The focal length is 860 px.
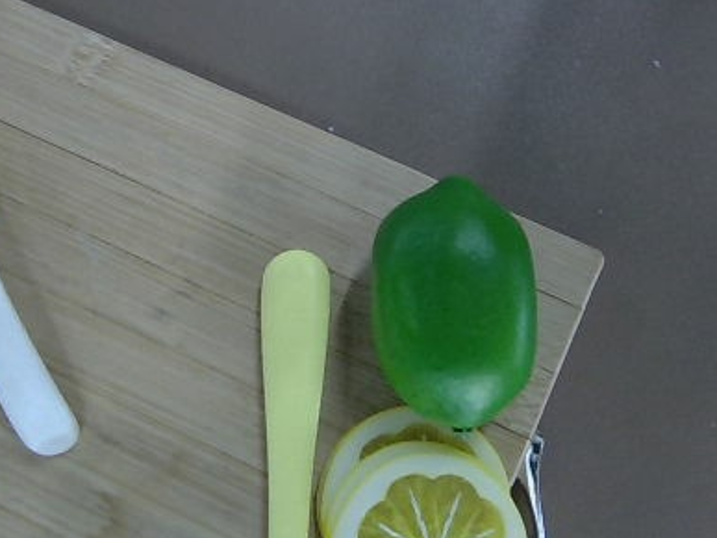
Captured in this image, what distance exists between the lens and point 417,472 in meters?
0.259

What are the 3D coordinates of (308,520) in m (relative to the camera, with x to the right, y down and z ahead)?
(-0.015, 0.076, 0.265)

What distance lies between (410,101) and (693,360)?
0.429ft

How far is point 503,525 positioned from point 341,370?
0.067 meters

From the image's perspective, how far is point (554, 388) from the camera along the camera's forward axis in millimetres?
293

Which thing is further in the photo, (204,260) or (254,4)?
(254,4)

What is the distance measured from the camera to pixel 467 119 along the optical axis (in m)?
0.302

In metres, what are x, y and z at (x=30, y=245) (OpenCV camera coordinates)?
(-0.109, -0.008, 0.283)

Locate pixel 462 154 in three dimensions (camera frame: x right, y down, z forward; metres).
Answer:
(0.036, -0.040, 0.300)

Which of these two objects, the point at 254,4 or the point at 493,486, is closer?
the point at 493,486

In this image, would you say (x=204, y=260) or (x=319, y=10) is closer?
(x=204, y=260)

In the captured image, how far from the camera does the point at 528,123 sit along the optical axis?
30.2 centimetres

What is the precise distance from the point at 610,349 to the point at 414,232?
95 mm

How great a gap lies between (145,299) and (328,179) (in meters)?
0.072

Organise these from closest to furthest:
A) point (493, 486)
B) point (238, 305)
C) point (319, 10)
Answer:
point (493, 486) → point (238, 305) → point (319, 10)

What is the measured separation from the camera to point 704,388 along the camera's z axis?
0.293 metres

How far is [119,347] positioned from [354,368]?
0.252ft

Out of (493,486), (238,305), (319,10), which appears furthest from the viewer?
(319,10)

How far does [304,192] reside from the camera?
0.931 ft

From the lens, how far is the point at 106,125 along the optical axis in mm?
286

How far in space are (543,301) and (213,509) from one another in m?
0.124

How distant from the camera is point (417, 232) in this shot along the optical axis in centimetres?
24.0

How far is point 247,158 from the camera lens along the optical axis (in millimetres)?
285
